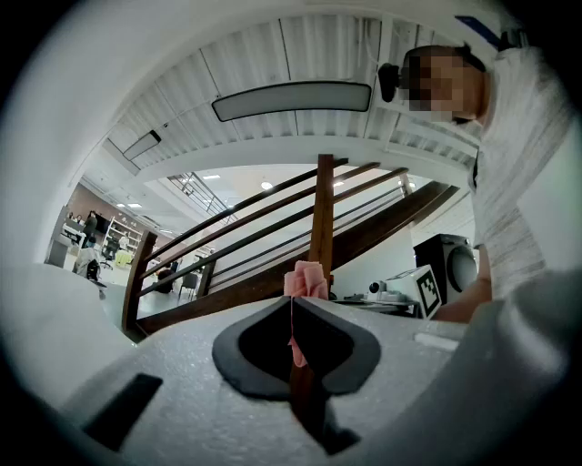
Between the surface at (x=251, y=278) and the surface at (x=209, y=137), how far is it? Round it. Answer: roughly 1.8 m
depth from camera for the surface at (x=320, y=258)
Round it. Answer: roughly 0.9 m
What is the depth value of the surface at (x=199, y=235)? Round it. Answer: roughly 3.9 m
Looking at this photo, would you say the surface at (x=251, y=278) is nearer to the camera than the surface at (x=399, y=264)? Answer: yes
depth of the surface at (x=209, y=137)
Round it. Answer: roughly 1.5 m
